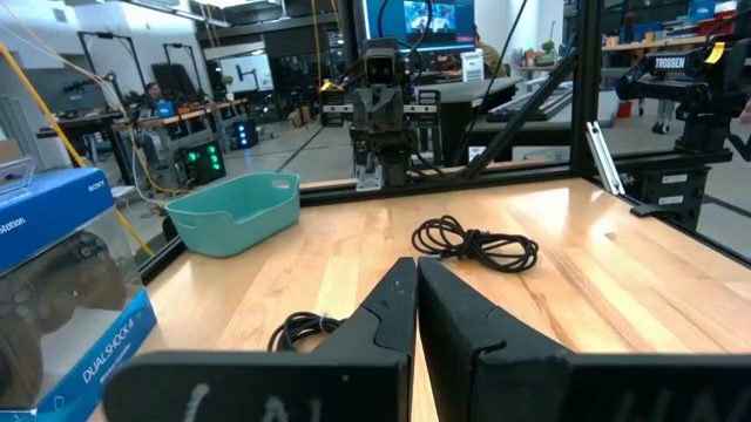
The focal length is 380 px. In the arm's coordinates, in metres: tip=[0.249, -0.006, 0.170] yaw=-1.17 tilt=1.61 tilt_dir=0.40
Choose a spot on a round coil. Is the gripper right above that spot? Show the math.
Round coil: pixel (298, 331)
Where the gripper would land: below the image
Gap right in the image ≈ -0.108 m
Gap up in the image ≈ 0.213 m
Image right, in the arm's axes = (cos(yaw), sin(yaw)) = (cos(-1.17), sin(-1.17)) = (0.390, -0.921)
Image up, in the arm's axes = (-sin(yaw), cos(yaw)) = (0.921, 0.390)
Move = gap right * image right + gap up * image up = -0.108 * (0.390, -0.921) + 0.213 * (0.921, 0.390) = (0.154, 0.183) m
New position = tip + move = (0.249, -0.006) + (0.154, 0.183) = (0.403, 0.177) m
Length of the move = sqrt(0.154^2 + 0.183^2) = 0.239 m
Lined up (within 0.02 m)? 0.239 >= 0.02, so no
